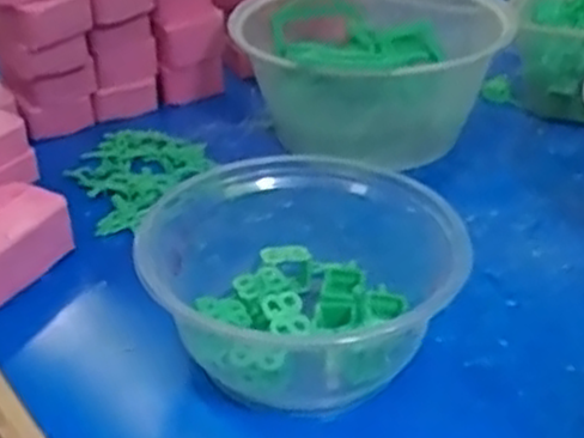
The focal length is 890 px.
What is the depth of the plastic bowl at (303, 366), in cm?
40.5
